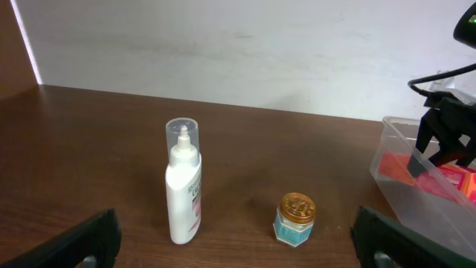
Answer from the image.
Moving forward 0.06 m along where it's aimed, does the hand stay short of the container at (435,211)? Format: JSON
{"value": true}
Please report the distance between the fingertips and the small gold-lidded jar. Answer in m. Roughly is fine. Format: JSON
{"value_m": 0.19}
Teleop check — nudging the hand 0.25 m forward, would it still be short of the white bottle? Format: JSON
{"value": false}
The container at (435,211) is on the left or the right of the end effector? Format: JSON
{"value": "right"}
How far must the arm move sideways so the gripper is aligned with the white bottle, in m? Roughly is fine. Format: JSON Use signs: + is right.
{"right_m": -0.05}
